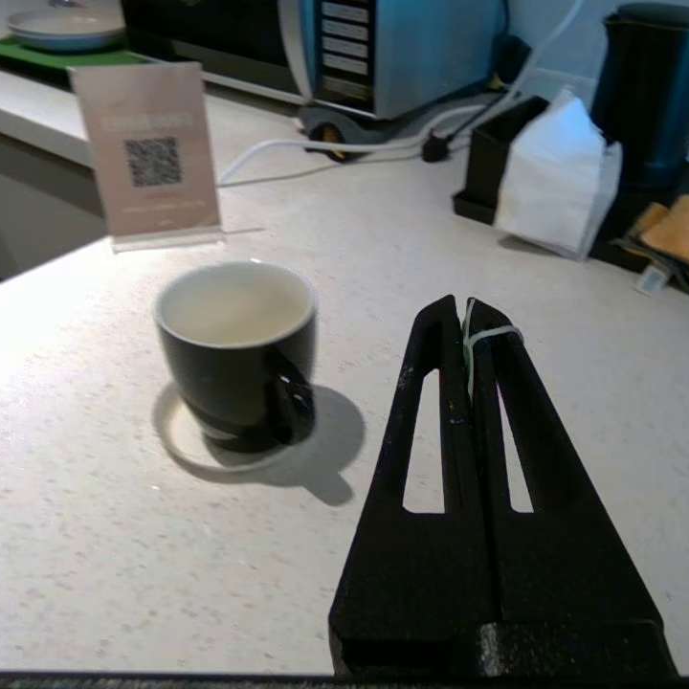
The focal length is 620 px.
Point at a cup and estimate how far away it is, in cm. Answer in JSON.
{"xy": [236, 350], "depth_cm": 32.6}
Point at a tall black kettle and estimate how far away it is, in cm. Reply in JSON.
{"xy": [661, 90], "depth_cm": 68.1}
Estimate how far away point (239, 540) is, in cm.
34.1
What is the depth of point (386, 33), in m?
0.74
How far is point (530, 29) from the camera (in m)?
0.96
